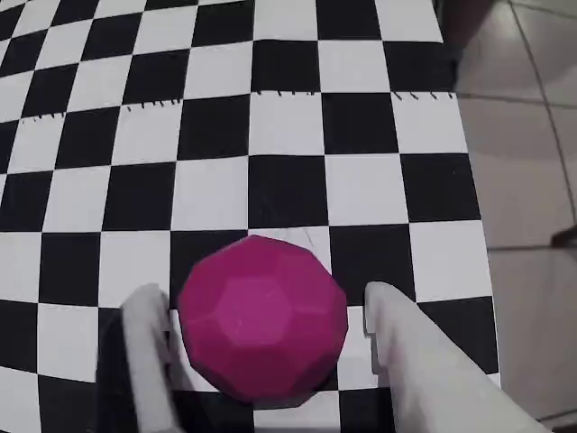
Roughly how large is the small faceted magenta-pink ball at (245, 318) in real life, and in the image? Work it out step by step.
True size ≈ 3.1 cm
Endpoints: (180, 324), (346, 309)
Size in pixels = √((346 − 180)² + (324 − 309)²) = 167 px
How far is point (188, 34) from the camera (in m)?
0.14
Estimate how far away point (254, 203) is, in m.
0.12
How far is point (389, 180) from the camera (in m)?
0.13
